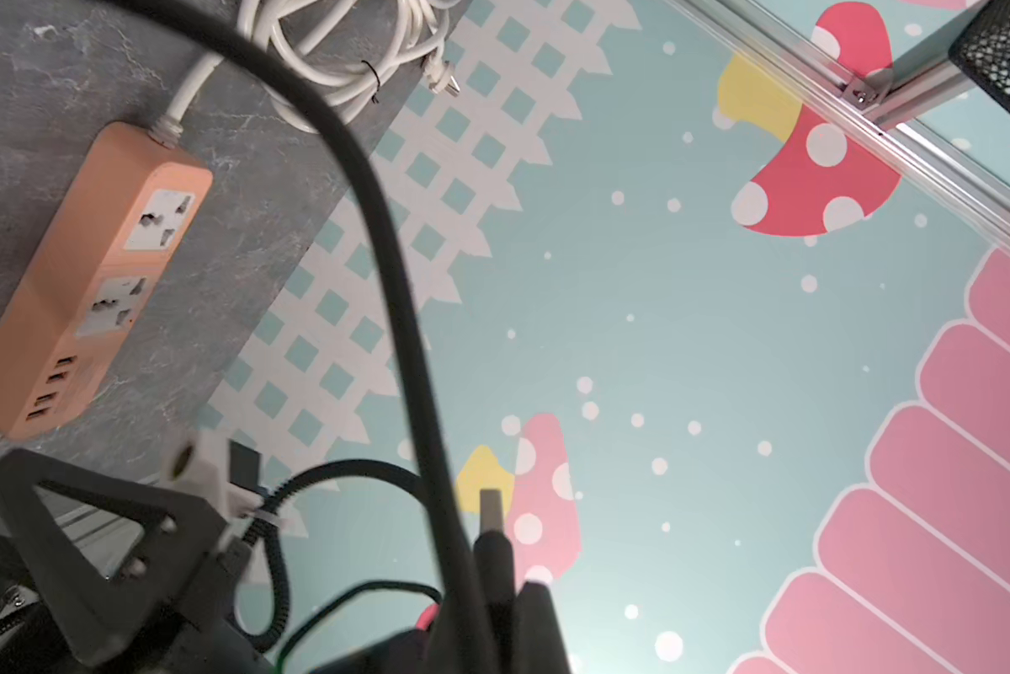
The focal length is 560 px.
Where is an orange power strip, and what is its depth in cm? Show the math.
Pixel: (138, 191)
Edges: (2, 432), (163, 146)
Apparent span = √((163 - 2)² + (432 - 146)²) = 328 px
Actual span ≈ 15.6 cm
Depth = focal length × actual span / apparent span = 560 × 15.6 / 328 = 26.6 cm
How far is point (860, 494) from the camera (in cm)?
62.7
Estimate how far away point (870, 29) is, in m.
0.566
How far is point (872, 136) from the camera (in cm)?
63.8
